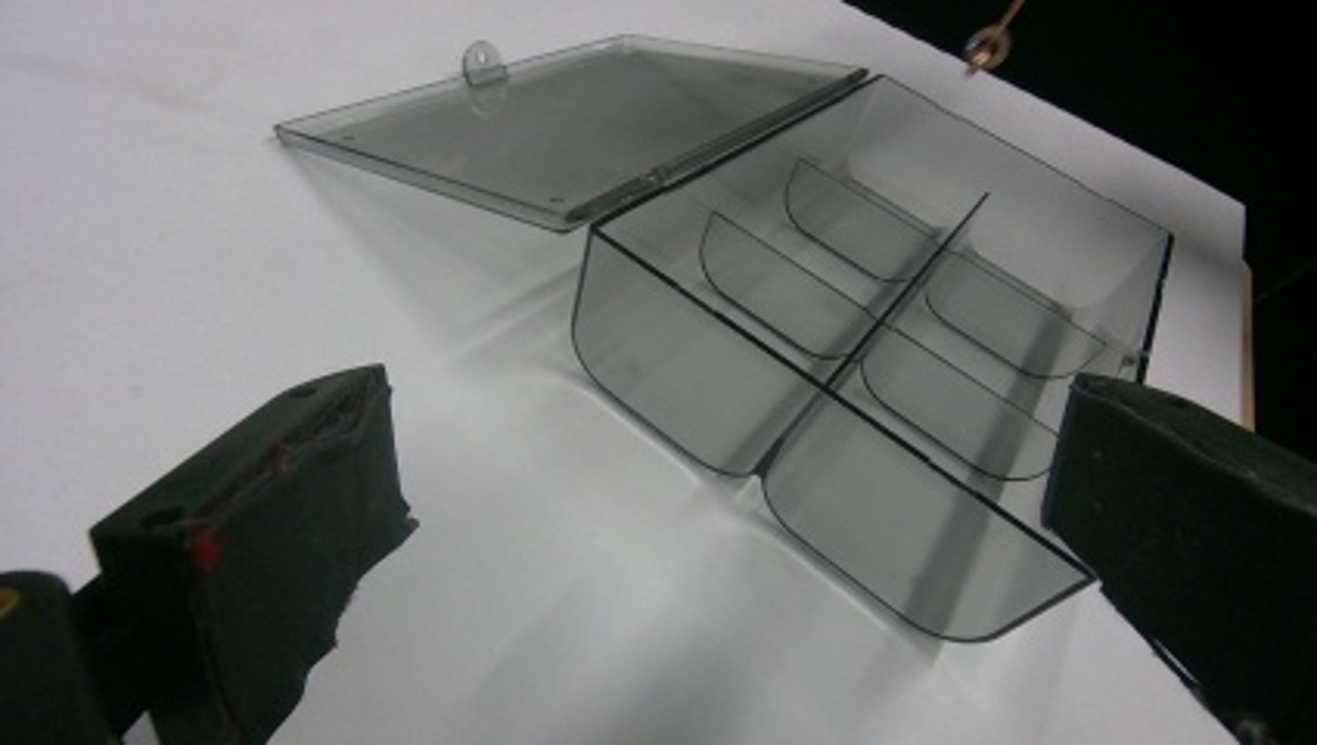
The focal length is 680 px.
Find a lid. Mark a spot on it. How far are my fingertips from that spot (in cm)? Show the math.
Where the fingertips would meet: pixel (716, 417), depth ≈ 11.4 cm
Lid: pixel (545, 138), depth ≈ 25.3 cm
Forward = object depth - fingertip depth = 25.3 - 11.4 = 13.9 cm
Right of the fingertips ≈ -5.2 cm
Down from the fingertips ≈ -9.6 cm
Distance = √(forward² + right² + down²) = √(13.9² + (-5.2)² + (-9.6)²) = 17.7 cm
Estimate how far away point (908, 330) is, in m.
0.230
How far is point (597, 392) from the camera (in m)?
0.178
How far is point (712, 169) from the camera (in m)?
0.187
